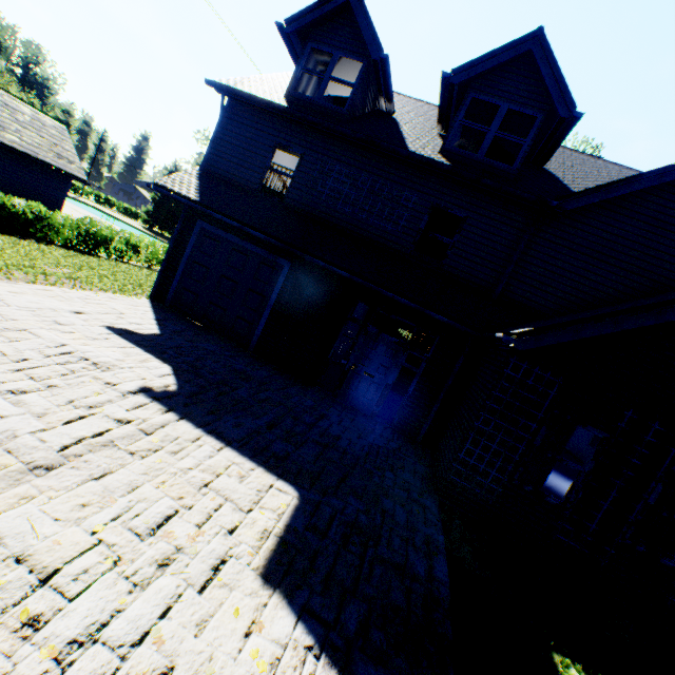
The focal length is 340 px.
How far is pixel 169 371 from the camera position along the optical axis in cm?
661

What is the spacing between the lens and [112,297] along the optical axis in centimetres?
938

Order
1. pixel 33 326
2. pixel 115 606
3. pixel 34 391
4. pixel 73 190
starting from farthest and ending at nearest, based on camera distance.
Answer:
pixel 73 190, pixel 33 326, pixel 34 391, pixel 115 606

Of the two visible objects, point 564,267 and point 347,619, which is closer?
point 347,619

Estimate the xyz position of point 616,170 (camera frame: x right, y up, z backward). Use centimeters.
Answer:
(972, 582, -1176)

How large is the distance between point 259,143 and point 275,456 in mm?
9198

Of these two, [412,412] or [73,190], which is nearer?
[412,412]

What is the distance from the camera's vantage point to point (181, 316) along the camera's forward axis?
10711 millimetres

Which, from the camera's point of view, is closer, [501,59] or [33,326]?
[33,326]

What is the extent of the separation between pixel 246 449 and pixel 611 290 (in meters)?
8.99

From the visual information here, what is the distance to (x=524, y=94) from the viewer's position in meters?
8.68

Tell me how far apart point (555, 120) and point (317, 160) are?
625 cm

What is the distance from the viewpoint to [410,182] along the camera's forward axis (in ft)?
30.1

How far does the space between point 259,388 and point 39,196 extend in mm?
18546

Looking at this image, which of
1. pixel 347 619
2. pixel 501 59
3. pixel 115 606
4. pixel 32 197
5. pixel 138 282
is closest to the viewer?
pixel 115 606

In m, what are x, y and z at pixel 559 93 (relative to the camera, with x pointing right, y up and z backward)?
(5.28, 5.81, -8.03)

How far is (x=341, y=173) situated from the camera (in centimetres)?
962

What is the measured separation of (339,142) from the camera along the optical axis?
31.6 feet

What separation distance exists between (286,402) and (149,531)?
4.50 metres

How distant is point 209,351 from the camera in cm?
876

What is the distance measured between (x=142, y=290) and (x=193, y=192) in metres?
4.07

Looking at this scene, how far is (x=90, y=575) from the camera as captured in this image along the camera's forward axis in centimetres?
285

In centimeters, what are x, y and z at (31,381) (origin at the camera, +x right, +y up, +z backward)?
(-423, -60, -466)
